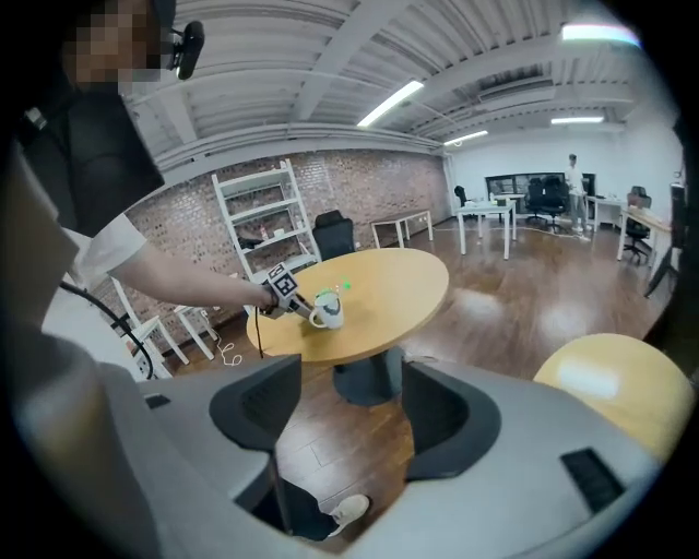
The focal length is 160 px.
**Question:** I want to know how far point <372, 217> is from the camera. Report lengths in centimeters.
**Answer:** 341.2 centimeters.

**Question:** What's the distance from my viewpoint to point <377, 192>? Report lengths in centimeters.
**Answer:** 335.7 centimeters.

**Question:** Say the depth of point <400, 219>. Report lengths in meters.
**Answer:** 2.750 meters.

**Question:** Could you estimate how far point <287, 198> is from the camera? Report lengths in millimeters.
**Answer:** 2426 millimeters.

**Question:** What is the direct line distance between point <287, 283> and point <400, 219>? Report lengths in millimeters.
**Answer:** 2723 millimeters.

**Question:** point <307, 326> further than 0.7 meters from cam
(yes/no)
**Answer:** No.

